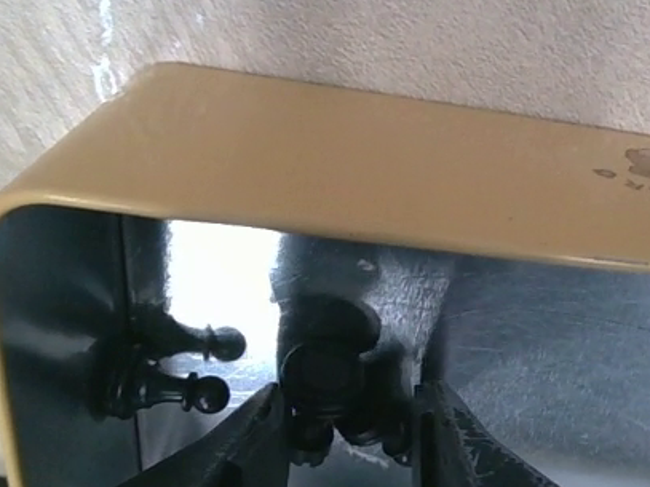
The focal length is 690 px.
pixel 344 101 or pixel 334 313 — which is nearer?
pixel 344 101

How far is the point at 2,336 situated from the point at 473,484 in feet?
0.210

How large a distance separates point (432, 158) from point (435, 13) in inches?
1.23

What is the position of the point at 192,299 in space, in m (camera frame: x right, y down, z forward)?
(-0.027, 0.012, 0.145)

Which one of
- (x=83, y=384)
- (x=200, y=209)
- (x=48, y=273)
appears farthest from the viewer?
(x=83, y=384)

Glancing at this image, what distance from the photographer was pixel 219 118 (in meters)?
0.101

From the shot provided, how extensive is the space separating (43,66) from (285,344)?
7.0 centimetres

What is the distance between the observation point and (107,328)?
140 mm

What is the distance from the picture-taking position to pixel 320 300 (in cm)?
14.1

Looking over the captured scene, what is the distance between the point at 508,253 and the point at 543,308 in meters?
0.067

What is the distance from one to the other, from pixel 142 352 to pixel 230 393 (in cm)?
2.0

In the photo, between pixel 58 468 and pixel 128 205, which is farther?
pixel 58 468

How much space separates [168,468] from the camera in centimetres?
9.5

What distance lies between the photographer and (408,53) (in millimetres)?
117

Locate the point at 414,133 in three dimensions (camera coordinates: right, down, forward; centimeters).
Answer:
(1.4, -1.7, 10.4)

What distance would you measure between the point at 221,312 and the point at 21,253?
5.6 cm

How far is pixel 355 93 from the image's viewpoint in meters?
0.119

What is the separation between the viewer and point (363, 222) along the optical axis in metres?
0.077

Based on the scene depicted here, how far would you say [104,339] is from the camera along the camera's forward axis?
139 mm

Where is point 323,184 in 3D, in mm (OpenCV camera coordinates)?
(0, -7, 85)

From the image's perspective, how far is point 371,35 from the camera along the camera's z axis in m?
0.116

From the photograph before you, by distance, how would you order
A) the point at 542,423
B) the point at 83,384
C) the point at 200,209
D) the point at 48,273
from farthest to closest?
the point at 542,423 → the point at 83,384 → the point at 48,273 → the point at 200,209

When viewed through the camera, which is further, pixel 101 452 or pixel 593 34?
pixel 101 452
